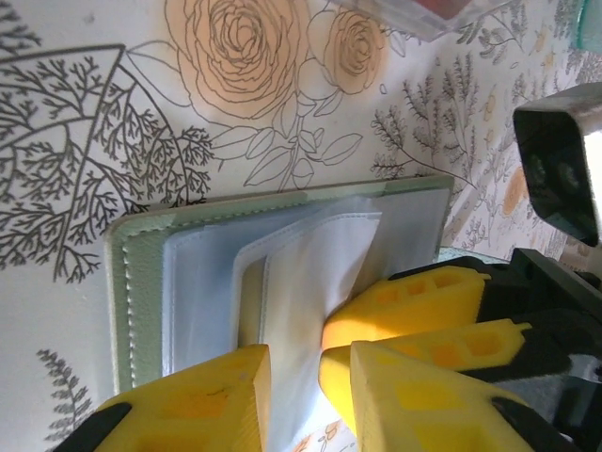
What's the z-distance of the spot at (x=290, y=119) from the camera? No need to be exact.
That's 4 in.

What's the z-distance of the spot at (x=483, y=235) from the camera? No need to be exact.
That's 10 in.

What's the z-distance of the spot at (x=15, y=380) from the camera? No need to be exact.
That's 3 in.

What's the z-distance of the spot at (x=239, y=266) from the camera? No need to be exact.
That's 4 in.

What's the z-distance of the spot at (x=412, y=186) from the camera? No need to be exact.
That's 6 in.

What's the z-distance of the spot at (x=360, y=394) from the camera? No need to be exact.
That's 3 in.

